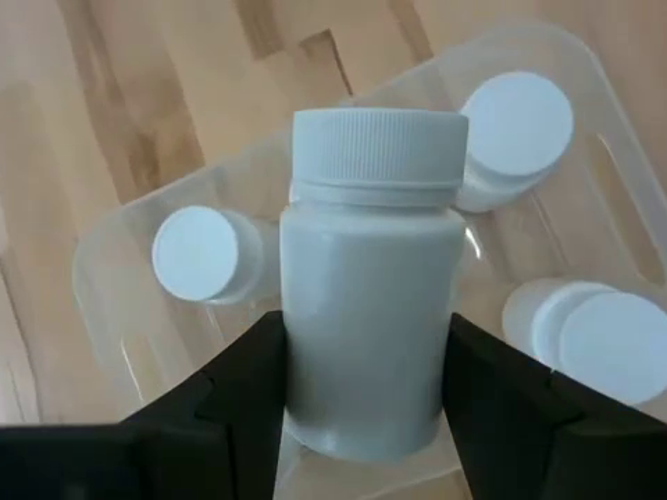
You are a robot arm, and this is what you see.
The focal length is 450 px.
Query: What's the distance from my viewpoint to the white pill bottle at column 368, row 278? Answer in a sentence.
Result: The white pill bottle at column 368, row 278 sits about 0.082 m away.
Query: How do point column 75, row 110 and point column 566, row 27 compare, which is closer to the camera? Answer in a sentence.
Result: Point column 566, row 27 is in front.
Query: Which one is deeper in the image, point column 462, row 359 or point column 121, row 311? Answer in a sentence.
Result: It would be point column 121, row 311.
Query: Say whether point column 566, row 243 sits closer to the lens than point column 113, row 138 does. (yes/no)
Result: yes
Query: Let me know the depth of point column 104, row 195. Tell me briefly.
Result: 0.255 m.
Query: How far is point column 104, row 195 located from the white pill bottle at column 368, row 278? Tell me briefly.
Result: ~0.224 m
